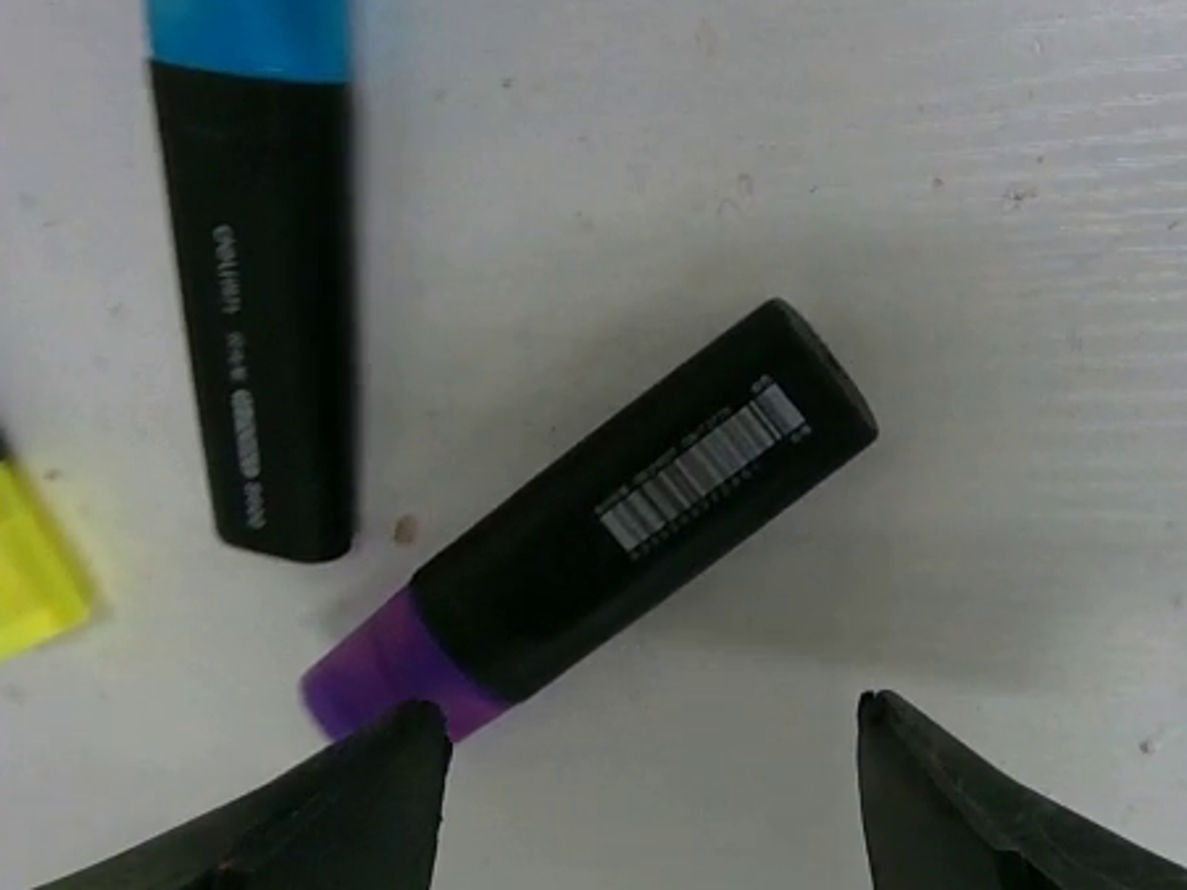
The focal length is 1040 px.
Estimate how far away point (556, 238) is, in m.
0.146
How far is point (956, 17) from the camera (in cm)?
12.3
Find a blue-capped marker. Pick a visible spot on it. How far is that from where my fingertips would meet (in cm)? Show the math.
Where the fingertips would meet: at (650, 716), depth ≈ 14.9 cm
Blue-capped marker: at (246, 14), depth ≈ 12.7 cm
Ahead = object depth - fingertip depth = 12.7 - 14.9 = -2.2 cm
Right of the fingertips ≈ -4.9 cm
Down from the fingertips ≈ -8.9 cm
Distance = √(ahead² + right² + down²) = √((-2.2)² + (-4.9)² + (-8.9)²) = 10.4 cm
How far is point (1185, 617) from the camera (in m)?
0.148
